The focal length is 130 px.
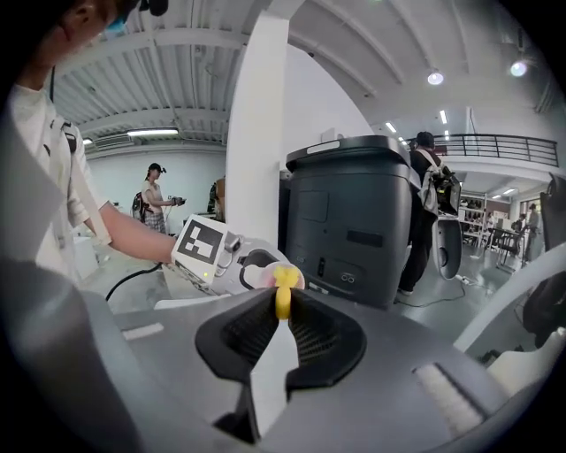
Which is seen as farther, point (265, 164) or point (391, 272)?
point (265, 164)

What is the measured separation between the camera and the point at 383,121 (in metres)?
3.79

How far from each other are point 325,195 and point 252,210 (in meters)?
0.31

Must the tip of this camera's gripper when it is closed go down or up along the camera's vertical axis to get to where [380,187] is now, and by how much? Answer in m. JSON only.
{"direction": "up", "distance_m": 0.160}

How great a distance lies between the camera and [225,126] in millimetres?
2349

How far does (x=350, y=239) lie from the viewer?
1.411 feet

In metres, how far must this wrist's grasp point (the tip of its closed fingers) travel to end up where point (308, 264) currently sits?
0.50

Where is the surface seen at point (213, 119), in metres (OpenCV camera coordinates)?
(-1.461, -2.060, 2.088)

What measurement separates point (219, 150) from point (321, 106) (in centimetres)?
274.8

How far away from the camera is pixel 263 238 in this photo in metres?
0.63

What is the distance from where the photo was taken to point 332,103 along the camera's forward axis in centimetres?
169.0

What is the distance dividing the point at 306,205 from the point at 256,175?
253mm

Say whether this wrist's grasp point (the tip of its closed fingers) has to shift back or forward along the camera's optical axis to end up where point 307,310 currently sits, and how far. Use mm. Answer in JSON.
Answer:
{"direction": "back", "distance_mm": 26}

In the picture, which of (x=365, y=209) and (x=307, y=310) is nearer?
(x=307, y=310)

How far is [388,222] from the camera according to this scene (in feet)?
1.16

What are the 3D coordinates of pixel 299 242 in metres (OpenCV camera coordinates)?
(0.060, 0.098, 0.606)

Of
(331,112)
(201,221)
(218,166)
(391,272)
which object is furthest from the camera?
(218,166)

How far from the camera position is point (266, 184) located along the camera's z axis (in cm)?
58.9

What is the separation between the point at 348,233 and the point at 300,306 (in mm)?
403

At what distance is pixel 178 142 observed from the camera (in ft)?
8.40

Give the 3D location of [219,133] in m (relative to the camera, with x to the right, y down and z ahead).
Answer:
(-1.577, -2.095, 2.628)

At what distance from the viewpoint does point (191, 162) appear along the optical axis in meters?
2.82

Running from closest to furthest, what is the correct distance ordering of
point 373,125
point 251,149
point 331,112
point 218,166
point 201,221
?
point 201,221 → point 251,149 → point 331,112 → point 218,166 → point 373,125

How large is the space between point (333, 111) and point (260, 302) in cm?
259.0

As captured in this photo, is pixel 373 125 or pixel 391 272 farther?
pixel 373 125

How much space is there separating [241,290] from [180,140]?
4.18 meters

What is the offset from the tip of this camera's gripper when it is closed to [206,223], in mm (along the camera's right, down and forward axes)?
(-109, -50, 70)
